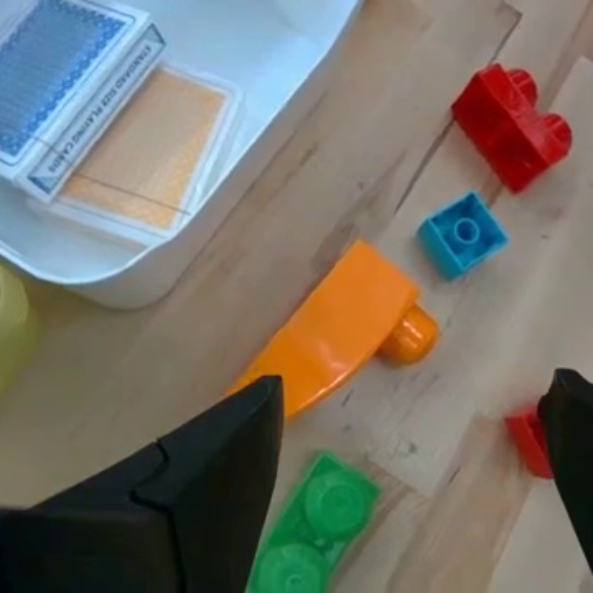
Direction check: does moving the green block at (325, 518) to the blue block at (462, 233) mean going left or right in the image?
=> Right.
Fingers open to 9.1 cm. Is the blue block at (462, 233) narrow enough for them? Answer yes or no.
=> Yes.
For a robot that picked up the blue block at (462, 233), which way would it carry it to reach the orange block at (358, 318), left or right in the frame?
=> Left.
